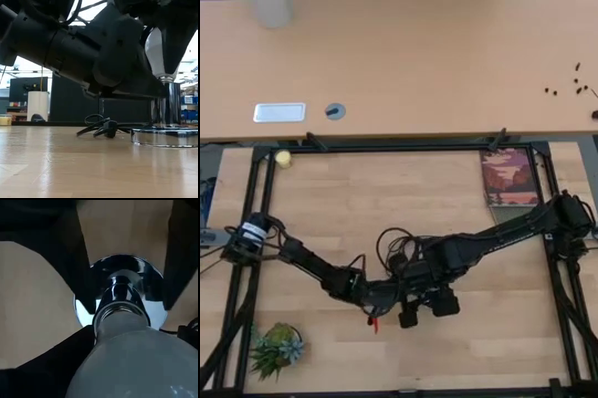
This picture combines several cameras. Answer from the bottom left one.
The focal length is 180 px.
Query: What is the distance between the camera and the lightbulb at (x=149, y=364)?
Result: 2.0 inches
Query: Give me the depth of the point at (x=49, y=343).
Result: 8.7 inches
Query: Need to know the nearer one: the point at (x=23, y=323) or the point at (x=136, y=386).
Result: The point at (x=136, y=386)
Query: What is the distance between the camera and the point at (x=135, y=259)?
Result: 7.2 inches
Query: how far the lightbulb at (x=149, y=364) from the point at (x=160, y=226)
Result: 6.4 inches
Query: At what distance from the camera does the point at (x=159, y=320) appear?
Result: 7.6 inches
Query: Depth-wise, which is further back, the point at (x=182, y=337) or the point at (x=160, y=226)?
Result: The point at (x=160, y=226)
Query: If I drew a straight line from the point at (x=159, y=320) to the point at (x=135, y=259), how long would it be?
Result: 2.8 inches
